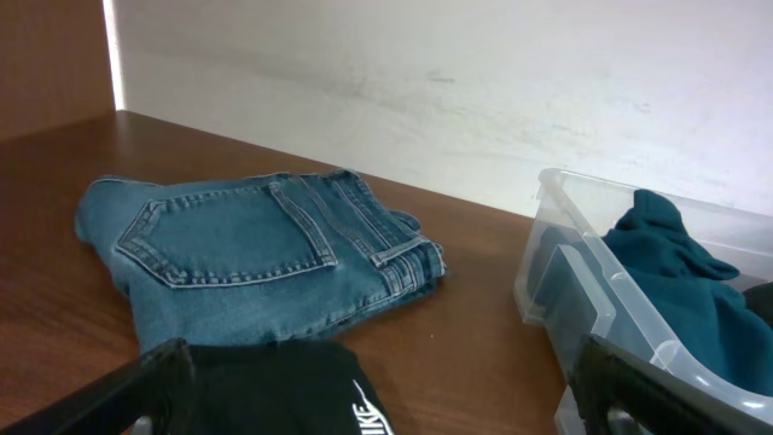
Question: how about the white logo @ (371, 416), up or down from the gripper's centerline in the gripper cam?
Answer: down

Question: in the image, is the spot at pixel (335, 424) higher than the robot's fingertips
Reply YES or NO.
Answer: NO

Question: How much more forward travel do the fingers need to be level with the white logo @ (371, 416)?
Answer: 8.5 centimeters

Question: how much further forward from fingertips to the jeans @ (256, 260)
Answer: 19.3 centimeters

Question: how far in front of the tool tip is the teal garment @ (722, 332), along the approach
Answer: 14.0 centimeters

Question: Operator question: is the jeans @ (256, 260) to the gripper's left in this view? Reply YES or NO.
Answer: YES

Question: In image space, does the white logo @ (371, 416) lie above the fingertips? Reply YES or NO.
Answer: NO

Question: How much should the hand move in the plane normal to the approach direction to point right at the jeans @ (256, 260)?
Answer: left by 10.4 centimeters, then down by 9.4 centimeters

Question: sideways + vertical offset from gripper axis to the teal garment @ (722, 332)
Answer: right by 23.7 centimeters, then down by 12.1 centimeters

